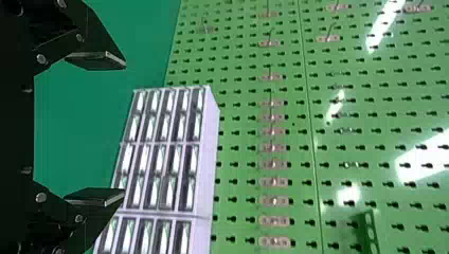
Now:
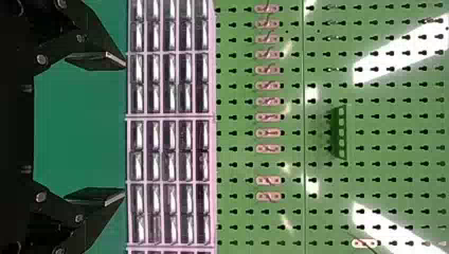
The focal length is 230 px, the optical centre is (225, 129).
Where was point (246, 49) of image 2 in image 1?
[249, 141]
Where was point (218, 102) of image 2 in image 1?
[216, 198]
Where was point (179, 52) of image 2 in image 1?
[170, 143]
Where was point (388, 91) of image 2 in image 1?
[431, 193]
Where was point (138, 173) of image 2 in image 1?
out of view
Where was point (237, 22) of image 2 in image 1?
[241, 116]
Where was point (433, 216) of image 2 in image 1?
out of view
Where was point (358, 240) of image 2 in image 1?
out of view
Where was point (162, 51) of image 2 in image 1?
[154, 141]
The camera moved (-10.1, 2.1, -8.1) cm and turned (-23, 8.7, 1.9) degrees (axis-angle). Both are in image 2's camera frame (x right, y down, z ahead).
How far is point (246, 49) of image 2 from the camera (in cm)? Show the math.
Same point in image 1: (249, 141)
Lens distortion: small
Without the rotation = (249, 141) rotated by (23, -8.7, -1.9) degrees = (213, 45)
Disparity in x = 213 - 246 = -33 px
Pixels from centre = 213 - 225 = -12 px
Depth = (focal length · move right - pixels from centre · move ahead) / disparity = (230 · (-10.1) - (-12) · (-8.1)) / (-33) = (-2323 - 97.2) / (-33) = -2420.2 / (-33) = 73.3 cm
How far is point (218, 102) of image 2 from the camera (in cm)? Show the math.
Same point in image 1: (216, 198)
Lens distortion: small
Without the rotation = (216, 198) rotated by (23, -8.7, -1.9) degrees = (182, 105)
Disparity in x = 182 - 218 = -36 px
Pixels from centre = 182 - 225 = -43 px
Depth = (focal length · move right - pixels from centre · move ahead) / disparity = (230 · (-10.1) - (-43) · (-8.1)) / (-36) = (-2323 - 348.3) / (-36) = -2671.3 / (-36) = 74.2 cm
